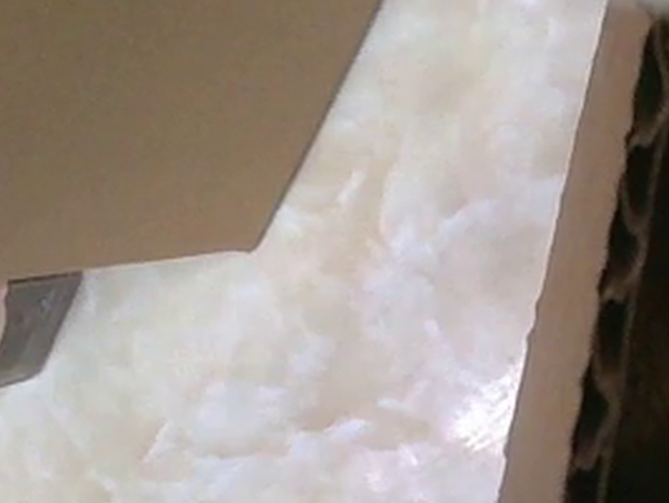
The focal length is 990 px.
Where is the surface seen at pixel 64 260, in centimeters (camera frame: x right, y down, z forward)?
(-7.1, 0.3, 27.9)

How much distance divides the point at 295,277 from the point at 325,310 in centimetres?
1.6

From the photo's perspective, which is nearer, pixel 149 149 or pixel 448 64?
pixel 149 149

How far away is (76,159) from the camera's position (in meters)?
0.26

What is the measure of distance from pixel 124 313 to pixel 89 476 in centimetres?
7.1

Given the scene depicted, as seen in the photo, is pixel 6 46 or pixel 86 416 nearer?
pixel 6 46

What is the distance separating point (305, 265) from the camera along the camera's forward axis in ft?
1.20

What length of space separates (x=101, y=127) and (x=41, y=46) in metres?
0.04

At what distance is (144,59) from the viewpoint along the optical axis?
256 mm

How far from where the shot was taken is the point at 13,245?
0.26 meters

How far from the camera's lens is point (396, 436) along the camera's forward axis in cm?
35.4

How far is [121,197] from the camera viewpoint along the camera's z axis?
0.28 m

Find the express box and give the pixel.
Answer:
(562,491)

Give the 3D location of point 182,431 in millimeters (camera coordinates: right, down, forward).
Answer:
(-58, 70, 393)

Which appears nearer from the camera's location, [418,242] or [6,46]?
[6,46]

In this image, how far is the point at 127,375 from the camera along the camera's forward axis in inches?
15.79

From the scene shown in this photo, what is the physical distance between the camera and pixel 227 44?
282 mm

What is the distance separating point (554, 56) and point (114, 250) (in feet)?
0.49
